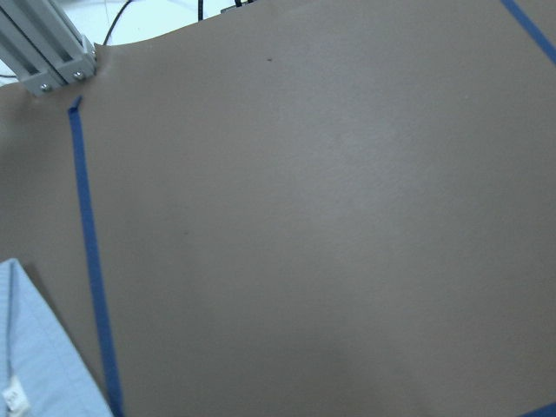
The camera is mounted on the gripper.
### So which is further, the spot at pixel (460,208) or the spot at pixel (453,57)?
The spot at pixel (453,57)

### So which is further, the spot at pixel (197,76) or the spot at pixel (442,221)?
The spot at pixel (197,76)

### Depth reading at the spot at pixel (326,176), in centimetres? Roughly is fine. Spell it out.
Thirty-one centimetres

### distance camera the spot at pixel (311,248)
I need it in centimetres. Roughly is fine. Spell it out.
Twenty-nine centimetres

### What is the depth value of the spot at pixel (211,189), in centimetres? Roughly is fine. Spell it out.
Thirty-two centimetres

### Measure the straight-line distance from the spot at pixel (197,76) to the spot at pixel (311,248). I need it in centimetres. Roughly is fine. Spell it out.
Twenty centimetres

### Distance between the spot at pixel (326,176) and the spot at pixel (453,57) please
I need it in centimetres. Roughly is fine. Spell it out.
Fifteen centimetres

